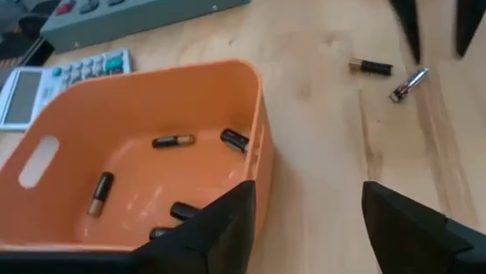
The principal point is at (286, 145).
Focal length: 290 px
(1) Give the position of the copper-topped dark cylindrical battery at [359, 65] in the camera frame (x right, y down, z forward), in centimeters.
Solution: 7.6, -8.5, 30.6
